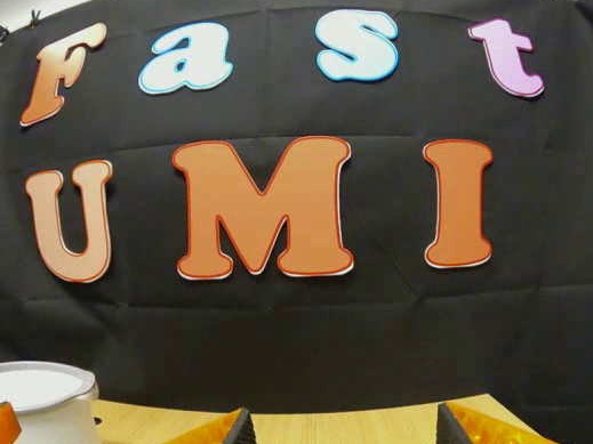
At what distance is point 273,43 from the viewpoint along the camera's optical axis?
0.69 meters

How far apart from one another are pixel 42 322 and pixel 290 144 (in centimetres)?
70.1

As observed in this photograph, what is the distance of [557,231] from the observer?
688 mm

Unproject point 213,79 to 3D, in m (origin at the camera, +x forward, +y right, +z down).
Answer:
(0.675, -0.172, -0.326)

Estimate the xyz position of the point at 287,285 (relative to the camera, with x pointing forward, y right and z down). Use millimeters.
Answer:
(657, -18, 132)

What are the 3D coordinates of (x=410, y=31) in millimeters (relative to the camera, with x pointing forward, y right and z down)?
(723, 253, -516)

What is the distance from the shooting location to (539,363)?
658mm

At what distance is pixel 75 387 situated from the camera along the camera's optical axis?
1.209 feet

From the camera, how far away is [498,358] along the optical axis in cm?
67.0

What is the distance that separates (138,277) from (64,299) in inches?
8.35

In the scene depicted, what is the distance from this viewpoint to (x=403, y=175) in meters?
0.68

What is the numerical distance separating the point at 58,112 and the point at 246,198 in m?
0.50

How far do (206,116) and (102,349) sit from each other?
1.945 ft

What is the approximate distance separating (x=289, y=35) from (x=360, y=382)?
0.84 m

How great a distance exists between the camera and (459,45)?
0.73 metres

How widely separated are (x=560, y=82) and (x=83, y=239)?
123.3 cm

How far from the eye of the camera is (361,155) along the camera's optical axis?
0.67 meters

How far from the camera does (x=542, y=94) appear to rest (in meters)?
0.73
